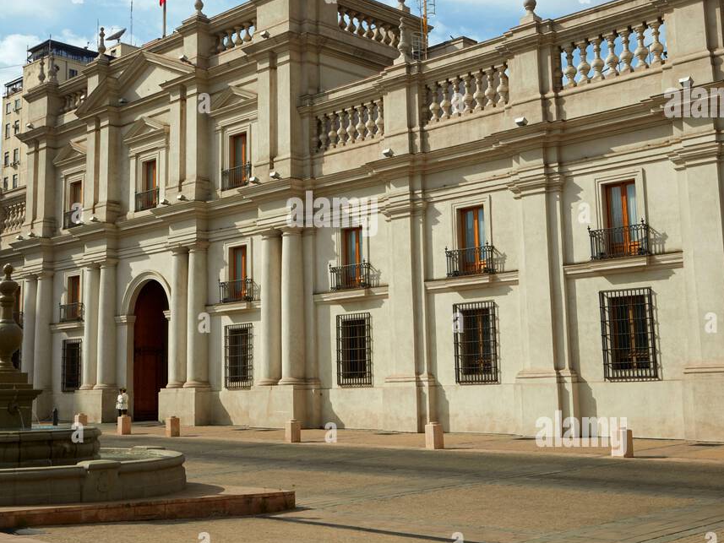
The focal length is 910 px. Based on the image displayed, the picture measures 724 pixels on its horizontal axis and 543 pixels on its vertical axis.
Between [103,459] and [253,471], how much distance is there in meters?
5.06

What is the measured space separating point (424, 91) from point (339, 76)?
5068 millimetres

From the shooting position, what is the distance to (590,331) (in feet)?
74.9

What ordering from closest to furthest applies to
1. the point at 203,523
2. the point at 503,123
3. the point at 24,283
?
the point at 203,523 < the point at 503,123 < the point at 24,283

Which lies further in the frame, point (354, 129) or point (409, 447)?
point (354, 129)

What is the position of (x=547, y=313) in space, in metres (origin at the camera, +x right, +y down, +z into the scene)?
(4.68, 1.07, 23.21)

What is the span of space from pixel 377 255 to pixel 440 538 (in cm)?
1848

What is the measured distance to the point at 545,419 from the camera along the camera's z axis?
22.8m

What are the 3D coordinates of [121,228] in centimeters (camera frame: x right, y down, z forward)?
(-961, -172, 3589)

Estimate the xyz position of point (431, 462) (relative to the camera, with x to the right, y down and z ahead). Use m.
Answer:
(1.37, 3.79, 18.17)

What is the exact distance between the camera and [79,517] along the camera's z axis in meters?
10.6

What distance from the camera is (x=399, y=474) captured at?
16247 mm

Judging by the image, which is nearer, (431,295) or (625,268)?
(625,268)

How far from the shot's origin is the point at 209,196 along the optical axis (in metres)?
32.9

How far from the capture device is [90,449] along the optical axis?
13305 millimetres

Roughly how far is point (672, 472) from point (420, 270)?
475 inches

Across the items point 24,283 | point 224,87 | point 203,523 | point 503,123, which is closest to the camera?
point 203,523

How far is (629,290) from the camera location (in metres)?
22.2

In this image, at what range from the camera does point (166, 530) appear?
1023 centimetres

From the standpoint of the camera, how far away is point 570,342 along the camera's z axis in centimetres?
2309

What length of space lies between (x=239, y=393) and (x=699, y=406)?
15615 mm

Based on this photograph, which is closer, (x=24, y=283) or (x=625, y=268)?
(x=625, y=268)

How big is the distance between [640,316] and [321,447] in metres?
8.44
